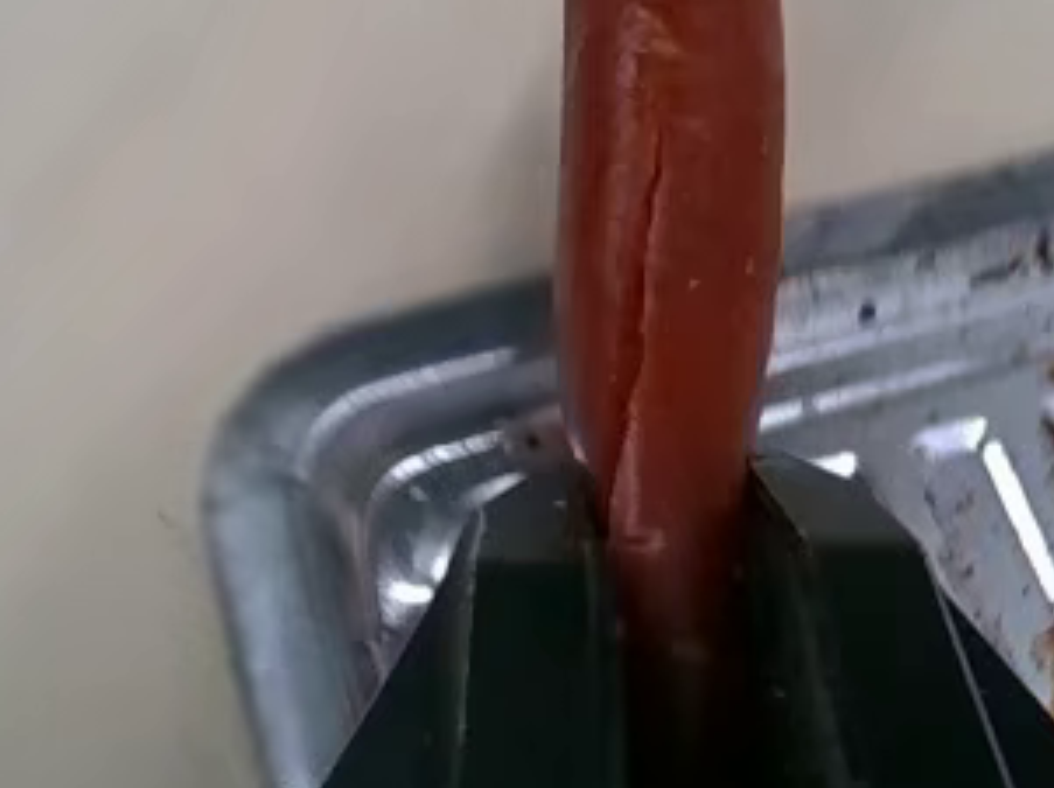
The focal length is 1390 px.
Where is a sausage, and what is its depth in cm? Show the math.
Position in the image: (674, 71)
Opposite edges: (558, 255), (778, 261)
Size in the image = √((778 − 558)² + (261 − 255)²) = 220 px
Real size ≈ 1.4 cm
Depth = focal length × real size / size in the image = 1390 × 1.4 / 220 = 8.8 cm
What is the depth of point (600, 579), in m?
0.076
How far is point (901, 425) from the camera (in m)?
0.122
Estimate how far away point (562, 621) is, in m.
0.071
